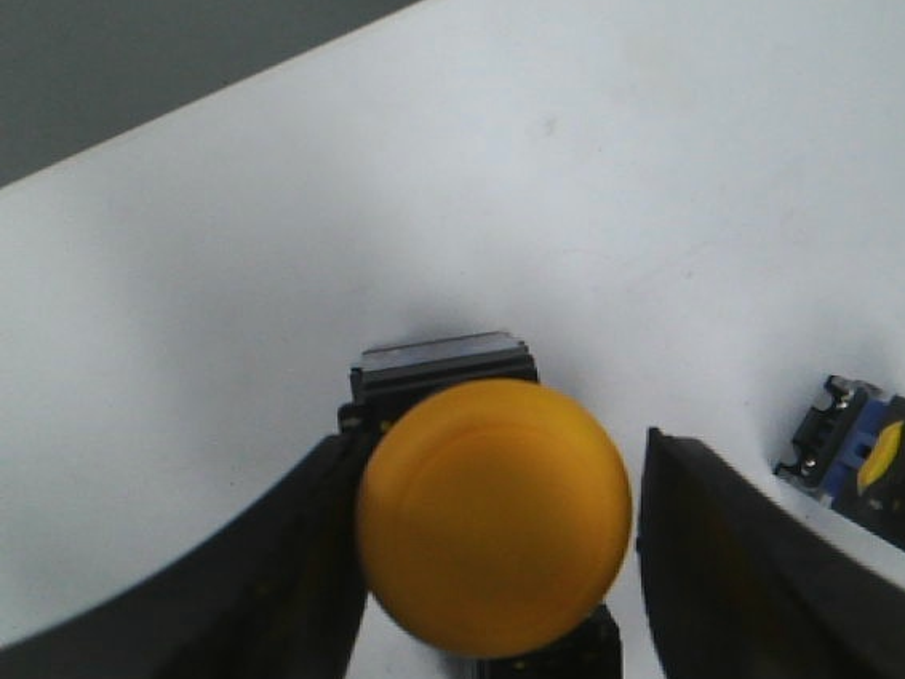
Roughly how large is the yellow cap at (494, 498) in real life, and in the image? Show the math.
Physical size ≈ 3.7 cm
Endpoints: (494, 381), (494, 655)
Size in the image = 655 - 381 = 274 px
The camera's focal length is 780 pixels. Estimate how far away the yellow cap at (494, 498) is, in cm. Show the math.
Depth = focal length × physical size / size in the image = 780 × 3.7 / 274 = 10.5 cm
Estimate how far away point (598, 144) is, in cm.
18.0
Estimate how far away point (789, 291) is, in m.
0.192
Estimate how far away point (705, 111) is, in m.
0.184
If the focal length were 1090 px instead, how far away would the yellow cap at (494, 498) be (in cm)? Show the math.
Depth = focal length × physical size / size in the image = 1090 × 3.7 / 274 = 14.7 cm
